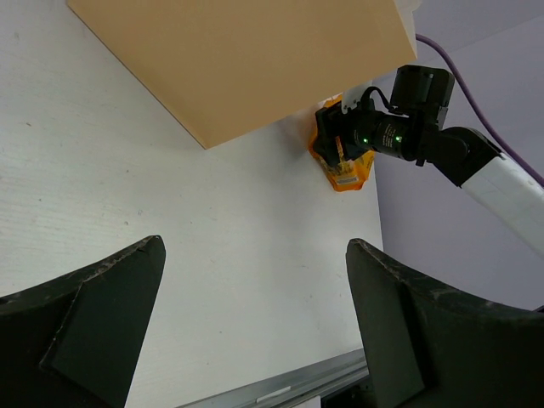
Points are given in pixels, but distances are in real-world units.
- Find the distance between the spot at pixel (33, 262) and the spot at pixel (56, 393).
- 24.4 cm
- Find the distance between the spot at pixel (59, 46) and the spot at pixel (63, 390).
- 34.8 cm
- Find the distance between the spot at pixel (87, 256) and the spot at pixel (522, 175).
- 47.6 cm
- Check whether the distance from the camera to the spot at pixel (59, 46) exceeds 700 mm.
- no
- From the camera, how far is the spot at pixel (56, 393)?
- 7.8 cm
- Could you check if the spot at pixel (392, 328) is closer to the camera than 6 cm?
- no
